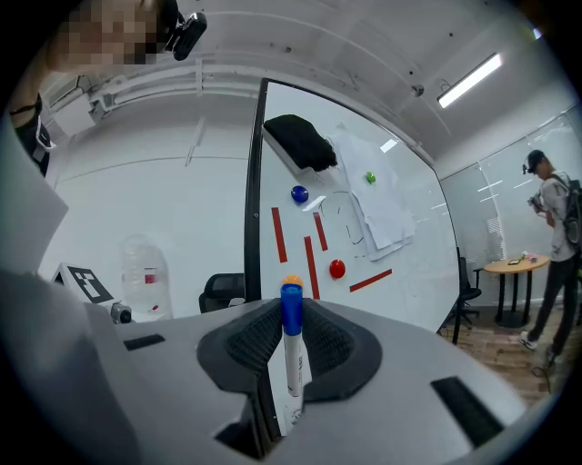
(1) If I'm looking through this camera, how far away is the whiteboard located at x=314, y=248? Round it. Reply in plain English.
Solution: Measured from the camera, the whiteboard located at x=314, y=248 is 21 cm away.
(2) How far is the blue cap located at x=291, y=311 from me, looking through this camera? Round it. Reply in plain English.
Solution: Along the camera's viewing axis, the blue cap located at x=291, y=311 is 10 cm out.
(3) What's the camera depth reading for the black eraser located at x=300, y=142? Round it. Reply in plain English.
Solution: The camera sees the black eraser located at x=300, y=142 at a depth of 19 cm.
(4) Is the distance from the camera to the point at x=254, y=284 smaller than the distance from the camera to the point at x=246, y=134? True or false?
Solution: true
